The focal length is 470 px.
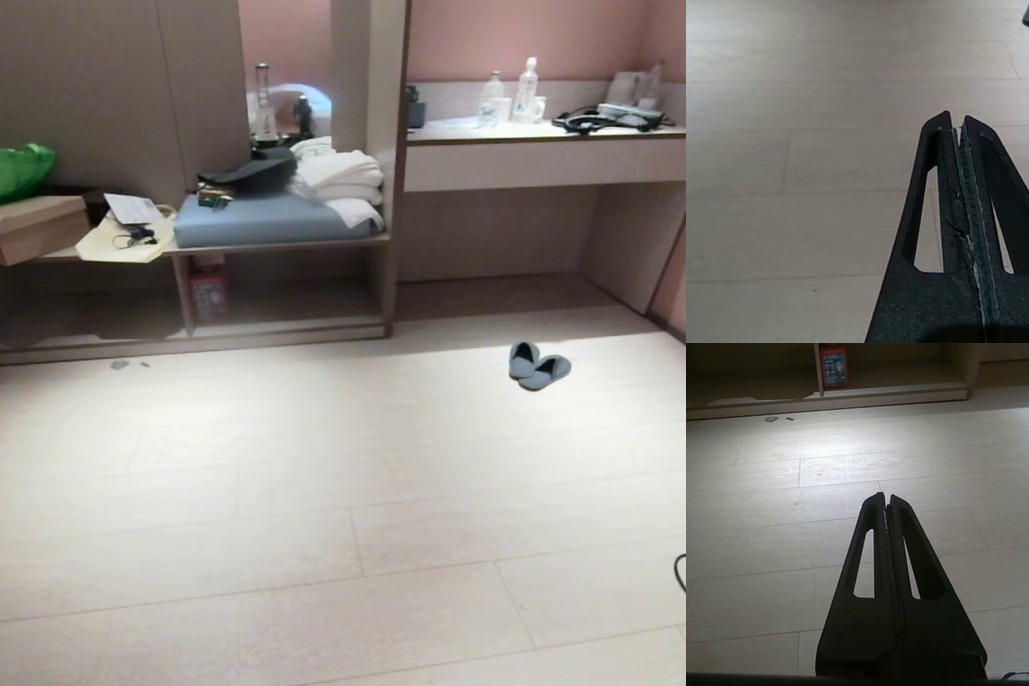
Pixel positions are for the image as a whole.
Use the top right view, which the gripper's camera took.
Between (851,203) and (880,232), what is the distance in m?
0.10

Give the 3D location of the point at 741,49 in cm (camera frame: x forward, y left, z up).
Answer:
(137.4, 32.3, 35.0)

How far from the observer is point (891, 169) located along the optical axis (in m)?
1.03

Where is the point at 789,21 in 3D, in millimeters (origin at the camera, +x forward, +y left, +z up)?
(1476, 206, 470)

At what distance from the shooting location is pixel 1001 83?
4.020ft

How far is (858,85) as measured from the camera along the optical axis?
1.25 m

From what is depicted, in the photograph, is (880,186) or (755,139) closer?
(880,186)

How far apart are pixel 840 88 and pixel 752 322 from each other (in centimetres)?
64.3

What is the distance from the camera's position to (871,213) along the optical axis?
0.95m

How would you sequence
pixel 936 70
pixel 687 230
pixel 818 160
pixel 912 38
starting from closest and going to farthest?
pixel 687 230, pixel 818 160, pixel 936 70, pixel 912 38

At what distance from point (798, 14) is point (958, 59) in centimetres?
54.5

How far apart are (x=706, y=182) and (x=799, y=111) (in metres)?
0.28

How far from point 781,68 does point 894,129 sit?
391 mm

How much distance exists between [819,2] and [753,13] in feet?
0.71

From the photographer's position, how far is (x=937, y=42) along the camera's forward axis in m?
1.37

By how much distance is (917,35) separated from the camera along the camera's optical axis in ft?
4.60

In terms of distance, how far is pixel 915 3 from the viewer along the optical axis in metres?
1.53

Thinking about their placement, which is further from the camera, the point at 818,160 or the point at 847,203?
the point at 818,160

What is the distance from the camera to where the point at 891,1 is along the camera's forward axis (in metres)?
1.55

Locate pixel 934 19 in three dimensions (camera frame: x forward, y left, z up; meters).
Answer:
(1.459, -0.249, 0.487)

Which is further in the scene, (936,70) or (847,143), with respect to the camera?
(936,70)

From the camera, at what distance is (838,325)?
0.80 metres

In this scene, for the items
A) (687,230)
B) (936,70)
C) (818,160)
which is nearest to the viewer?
(687,230)
